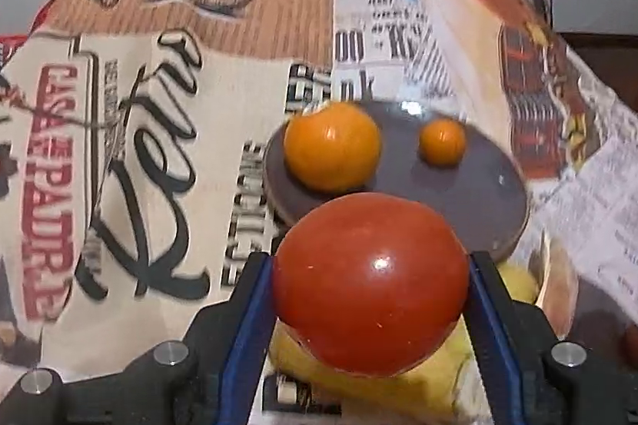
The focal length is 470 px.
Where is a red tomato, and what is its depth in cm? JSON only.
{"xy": [373, 273], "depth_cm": 9.8}
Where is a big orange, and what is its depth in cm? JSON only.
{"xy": [330, 144], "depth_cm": 30.4}
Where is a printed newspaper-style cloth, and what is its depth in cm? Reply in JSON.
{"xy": [121, 148], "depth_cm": 29.8}
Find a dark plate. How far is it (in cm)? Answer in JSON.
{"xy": [480, 197], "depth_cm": 34.6}
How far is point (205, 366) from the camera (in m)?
0.071
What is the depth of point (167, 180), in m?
0.314
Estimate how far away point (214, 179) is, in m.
0.328
